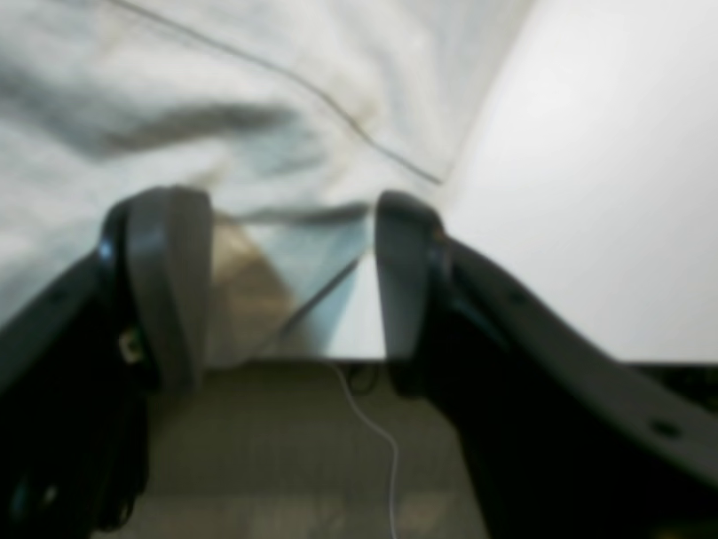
**Is the point at (218,313) out past 0.2 m from the camera?**
no

**How far back from the lens is the point at (149,308)? Measure in metres. Tell me briefly.**
The distance between the lens and the point at (149,308) is 0.077 m.

**The table @ (653,164) — depth? Measure in metres. Tell me briefly.**
Seen from the camera, the table @ (653,164) lies at a depth of 0.139 m.

**Find the distance between the point at (634,170) and the camera. Measure in metres. Tell me briefly.**
In camera coordinates, the point at (634,170) has a depth of 0.138 m.

**Quick one: depth of the point at (587,135)? Measure in metres. Tell me briefly.**
The camera sees the point at (587,135) at a depth of 0.132 m.

**please estimate depth for the point at (108,25)
Measure in metres. Tell me briefly.**
The distance between the lens and the point at (108,25) is 0.093 m.

**At what distance from the camera does the point at (439,255) appear? Measure in metres. Tell me briefly.**
In camera coordinates, the point at (439,255) has a depth of 0.084 m.

